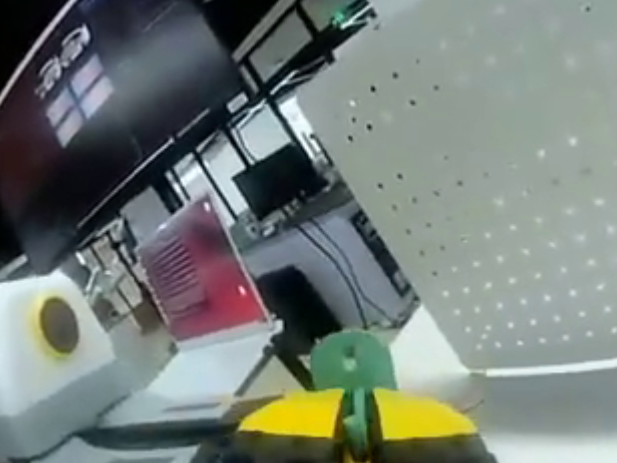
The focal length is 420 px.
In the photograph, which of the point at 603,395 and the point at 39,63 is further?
the point at 39,63

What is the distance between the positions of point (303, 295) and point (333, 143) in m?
2.468

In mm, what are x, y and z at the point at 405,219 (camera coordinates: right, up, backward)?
(91, 11, -392)

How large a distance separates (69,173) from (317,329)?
230.5cm

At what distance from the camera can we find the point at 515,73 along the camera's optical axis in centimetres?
25.0

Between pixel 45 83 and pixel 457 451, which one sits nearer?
pixel 457 451

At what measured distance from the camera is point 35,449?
0.377 feet

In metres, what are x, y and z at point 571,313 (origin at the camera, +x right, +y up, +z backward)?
(0.231, -0.079, -0.321)

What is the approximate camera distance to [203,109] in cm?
56.1

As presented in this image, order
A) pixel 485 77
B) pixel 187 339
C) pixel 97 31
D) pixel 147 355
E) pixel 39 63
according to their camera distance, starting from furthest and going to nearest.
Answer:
pixel 147 355 → pixel 187 339 → pixel 39 63 → pixel 97 31 → pixel 485 77

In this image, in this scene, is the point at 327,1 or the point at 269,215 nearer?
the point at 269,215

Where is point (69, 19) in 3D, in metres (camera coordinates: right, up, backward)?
(-0.420, 0.345, -0.573)

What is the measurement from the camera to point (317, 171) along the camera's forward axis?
10.670ft

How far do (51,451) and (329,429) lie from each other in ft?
0.376

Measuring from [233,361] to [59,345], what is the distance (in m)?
0.553

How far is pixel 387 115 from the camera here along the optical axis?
341 millimetres

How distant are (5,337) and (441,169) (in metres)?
0.321

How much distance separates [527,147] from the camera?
27.4 cm

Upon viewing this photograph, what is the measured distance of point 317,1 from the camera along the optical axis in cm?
371.4

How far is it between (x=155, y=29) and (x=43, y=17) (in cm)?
250.2

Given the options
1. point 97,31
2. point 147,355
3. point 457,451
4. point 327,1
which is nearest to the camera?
point 457,451

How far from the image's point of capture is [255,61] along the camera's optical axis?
4.677 metres

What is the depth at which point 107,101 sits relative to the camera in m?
0.597
